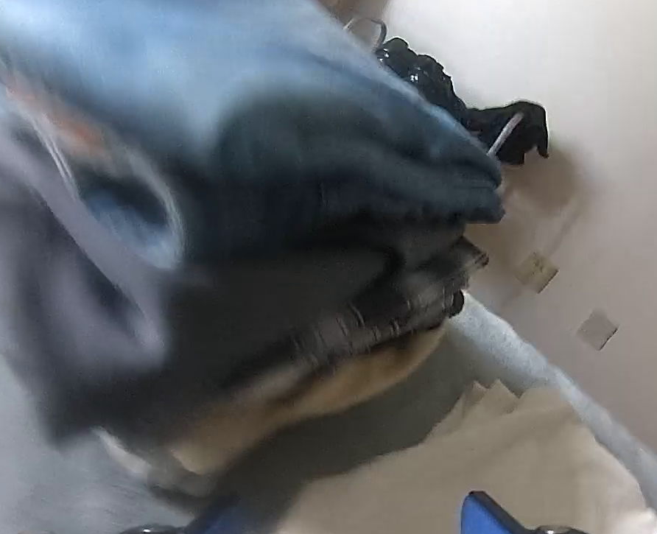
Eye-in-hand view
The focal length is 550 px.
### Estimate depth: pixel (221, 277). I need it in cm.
13.3

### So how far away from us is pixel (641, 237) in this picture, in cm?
128.1

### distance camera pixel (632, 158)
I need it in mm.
1254

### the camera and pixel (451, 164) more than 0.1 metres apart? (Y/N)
Y

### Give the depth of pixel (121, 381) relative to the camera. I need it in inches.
4.7

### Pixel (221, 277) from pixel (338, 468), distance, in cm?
11.8

